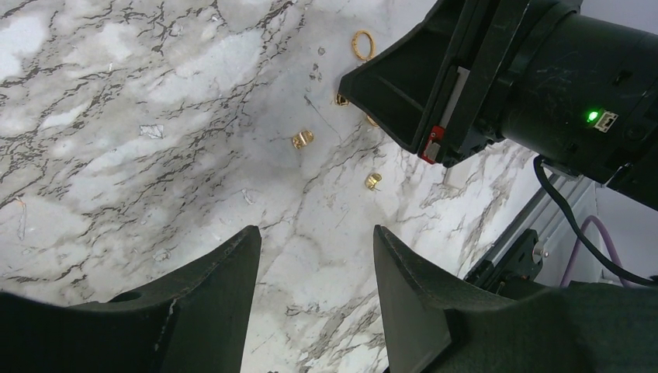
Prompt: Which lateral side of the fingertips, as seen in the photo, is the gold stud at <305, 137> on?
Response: Left

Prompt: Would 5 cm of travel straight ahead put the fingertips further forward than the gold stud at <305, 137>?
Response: No

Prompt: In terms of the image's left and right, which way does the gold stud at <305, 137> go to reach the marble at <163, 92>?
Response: Left

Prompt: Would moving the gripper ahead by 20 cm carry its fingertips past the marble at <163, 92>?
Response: Yes

